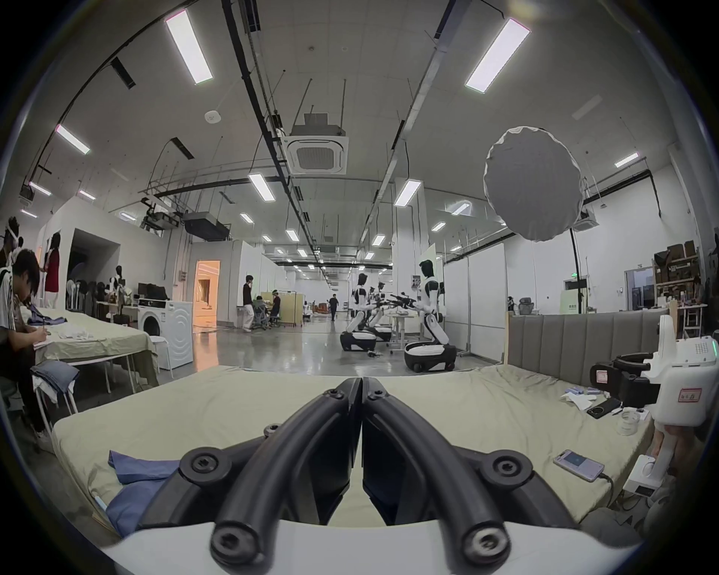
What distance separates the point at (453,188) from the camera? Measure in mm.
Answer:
roughly 6905mm
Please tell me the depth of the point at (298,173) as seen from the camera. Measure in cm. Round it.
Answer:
roughly 347cm
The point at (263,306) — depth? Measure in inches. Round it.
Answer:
roughly 259in
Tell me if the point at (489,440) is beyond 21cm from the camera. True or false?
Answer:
true
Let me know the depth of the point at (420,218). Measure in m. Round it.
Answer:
roughly 6.73m
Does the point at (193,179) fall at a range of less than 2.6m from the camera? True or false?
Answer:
false
